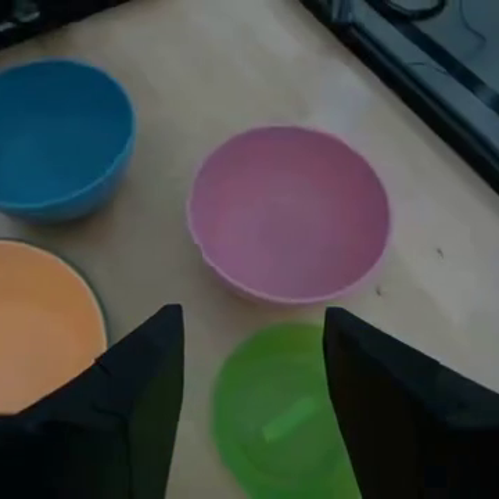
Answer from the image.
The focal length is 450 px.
Quick sanity check: is the lime green bowl @ (275, 424) closer than 50 cm to the end effector tips? (Y/N)
Y

Work out how far left or right the pink bowl @ (287, 207) is from the claw. In cm, please. Roughly is fine.
6 cm right

How much does the wrist need to advance for the fingertips to be even with the pink bowl @ (287, 207) in cm? Roughly is fine.
29 cm

